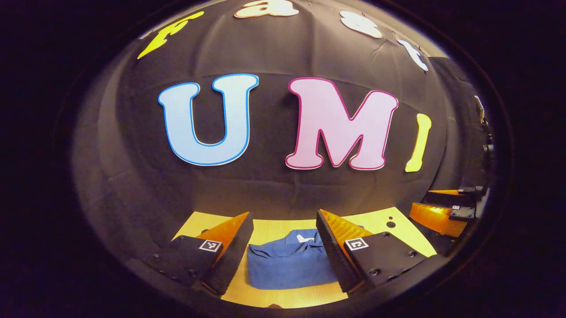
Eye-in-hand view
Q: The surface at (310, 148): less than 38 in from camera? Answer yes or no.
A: Yes.
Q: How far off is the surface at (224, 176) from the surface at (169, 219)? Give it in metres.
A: 0.518 m.
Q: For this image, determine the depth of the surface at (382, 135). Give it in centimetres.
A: 38.9 cm.
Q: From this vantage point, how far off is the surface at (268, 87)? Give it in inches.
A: 13.3 in.
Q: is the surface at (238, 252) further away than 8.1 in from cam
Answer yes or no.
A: No.
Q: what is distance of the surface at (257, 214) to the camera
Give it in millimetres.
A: 569 mm.
